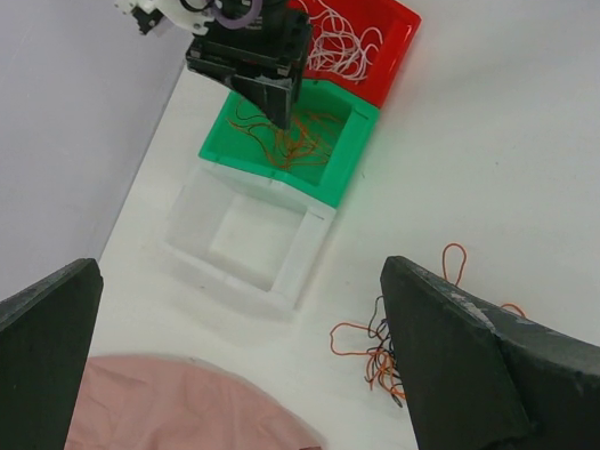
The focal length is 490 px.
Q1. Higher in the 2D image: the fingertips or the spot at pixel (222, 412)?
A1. the fingertips

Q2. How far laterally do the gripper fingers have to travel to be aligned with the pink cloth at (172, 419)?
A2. 7.7 centimeters left

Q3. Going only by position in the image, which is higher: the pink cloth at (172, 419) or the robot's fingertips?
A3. the robot's fingertips

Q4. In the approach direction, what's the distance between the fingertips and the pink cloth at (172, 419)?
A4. around 7.6 centimeters

